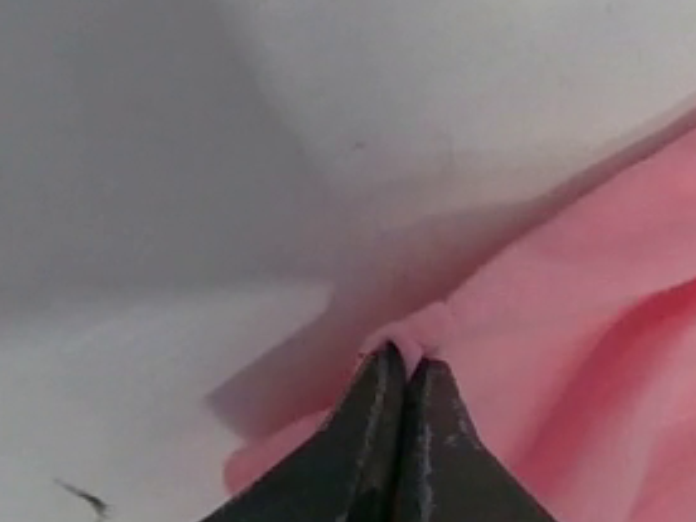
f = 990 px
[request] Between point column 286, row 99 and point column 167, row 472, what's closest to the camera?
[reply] Point column 286, row 99, it seems.
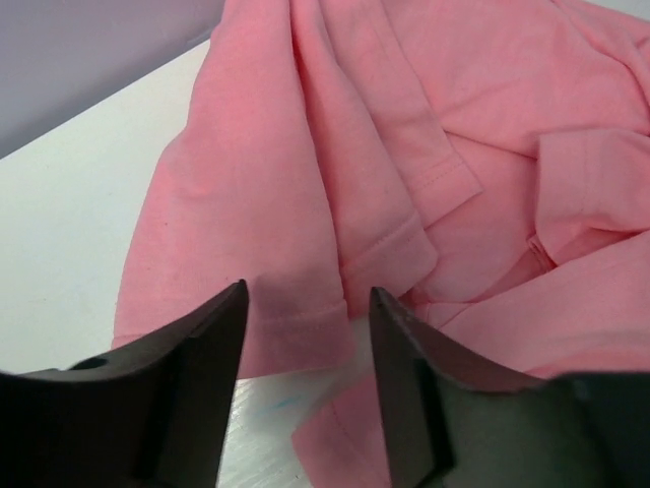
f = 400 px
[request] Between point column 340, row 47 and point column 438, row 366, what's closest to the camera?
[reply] Point column 438, row 366, it seems.
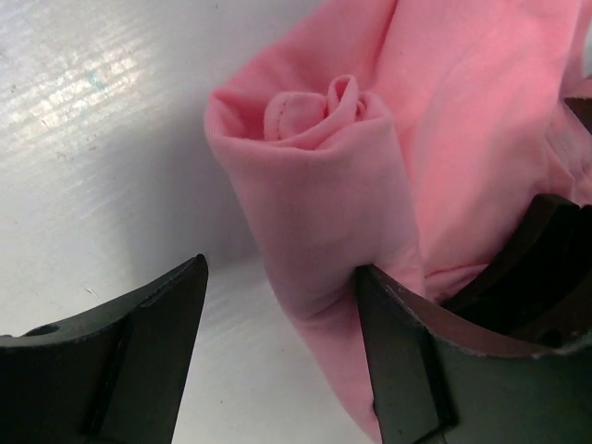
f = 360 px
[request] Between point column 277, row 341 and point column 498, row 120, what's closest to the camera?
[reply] Point column 498, row 120, it seems.
